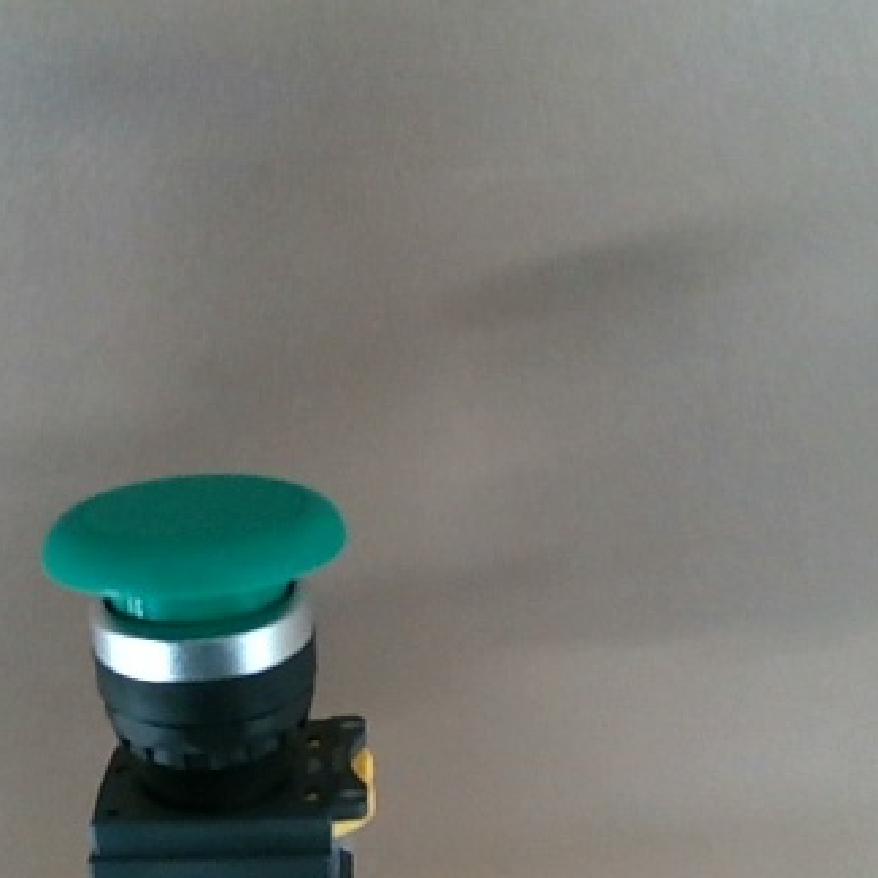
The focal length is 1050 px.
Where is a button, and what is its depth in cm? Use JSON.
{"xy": [195, 547], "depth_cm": 13.1}
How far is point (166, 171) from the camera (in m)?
0.187
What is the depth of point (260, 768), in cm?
13.8
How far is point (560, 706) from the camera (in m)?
0.237
